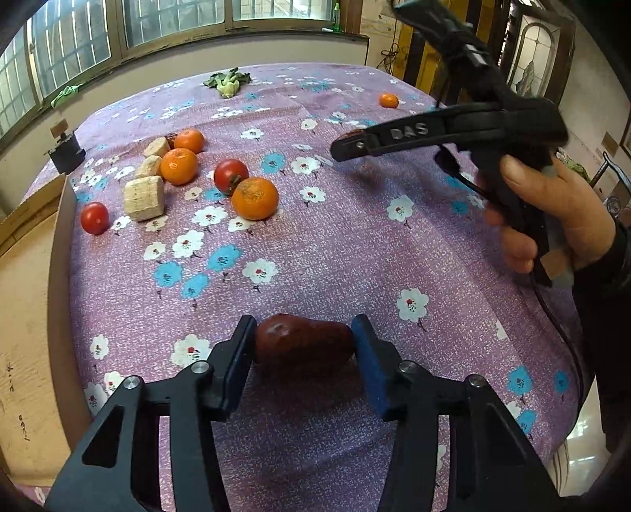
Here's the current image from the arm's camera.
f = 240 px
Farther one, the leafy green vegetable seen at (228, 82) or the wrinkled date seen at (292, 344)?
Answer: The leafy green vegetable
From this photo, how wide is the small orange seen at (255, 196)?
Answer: 1.3 in
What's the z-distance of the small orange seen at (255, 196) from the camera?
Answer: 6.2 in
